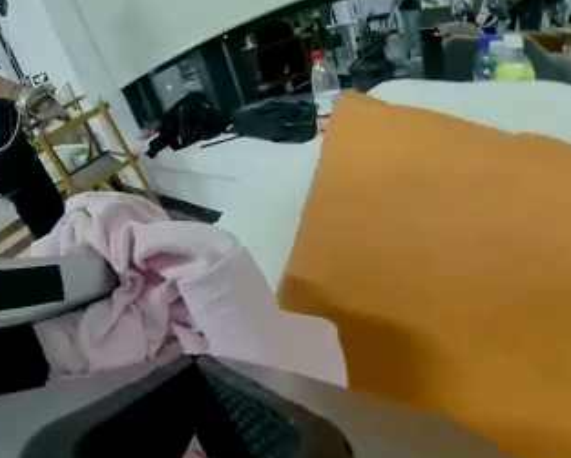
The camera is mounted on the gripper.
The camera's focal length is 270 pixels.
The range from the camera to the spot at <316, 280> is 35.0 cm.
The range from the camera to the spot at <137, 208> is 15.3 cm.
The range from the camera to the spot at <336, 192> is 33.4 cm.
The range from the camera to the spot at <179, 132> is 110.9 cm.
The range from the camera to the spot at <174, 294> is 13.6 cm.
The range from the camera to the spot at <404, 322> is 24.1 cm.
